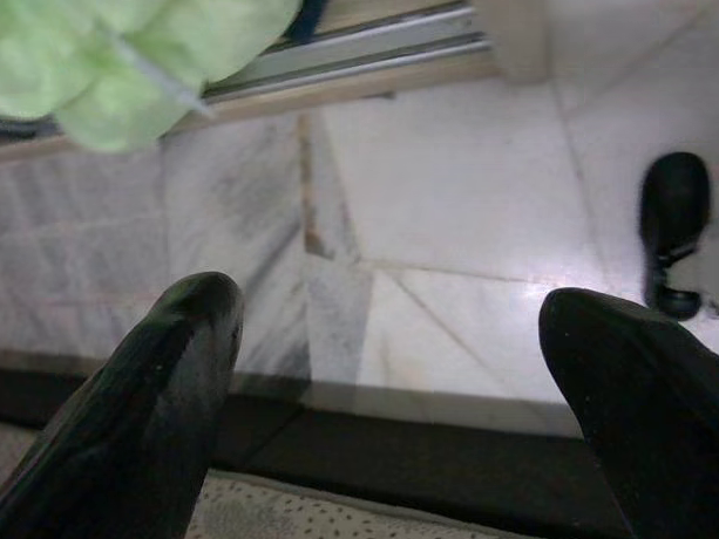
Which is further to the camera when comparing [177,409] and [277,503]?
[277,503]

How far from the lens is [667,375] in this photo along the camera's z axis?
6.5 cm

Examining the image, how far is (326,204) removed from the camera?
28.35 inches

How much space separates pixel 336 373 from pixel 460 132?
1.320 ft

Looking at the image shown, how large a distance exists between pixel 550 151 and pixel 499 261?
0.504 feet

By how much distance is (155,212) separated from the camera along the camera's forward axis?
849 mm

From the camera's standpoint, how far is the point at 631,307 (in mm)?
80

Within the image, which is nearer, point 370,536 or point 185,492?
point 185,492

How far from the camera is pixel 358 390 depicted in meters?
0.74

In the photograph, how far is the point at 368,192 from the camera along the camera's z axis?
69.2cm

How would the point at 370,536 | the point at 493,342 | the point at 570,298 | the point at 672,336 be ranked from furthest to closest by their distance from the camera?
the point at 493,342, the point at 370,536, the point at 570,298, the point at 672,336

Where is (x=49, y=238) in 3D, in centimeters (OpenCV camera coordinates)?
(-61.8, -6.2, 95.7)

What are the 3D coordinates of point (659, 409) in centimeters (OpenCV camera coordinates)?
(4.2, 2.0, 6.6)

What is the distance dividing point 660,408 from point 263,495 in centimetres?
50.3

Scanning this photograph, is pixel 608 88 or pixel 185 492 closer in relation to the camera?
pixel 185 492

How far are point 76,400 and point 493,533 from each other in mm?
454

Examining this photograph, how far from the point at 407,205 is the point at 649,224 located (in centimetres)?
29.9

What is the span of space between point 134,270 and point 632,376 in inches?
36.67

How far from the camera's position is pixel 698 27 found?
0.53 metres

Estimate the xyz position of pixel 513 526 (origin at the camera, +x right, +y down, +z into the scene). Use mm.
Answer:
(138, 232, 427)

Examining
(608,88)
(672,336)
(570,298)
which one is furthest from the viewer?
(608,88)

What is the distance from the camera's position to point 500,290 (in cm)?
64.9

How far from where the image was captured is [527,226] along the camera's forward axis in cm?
62.1
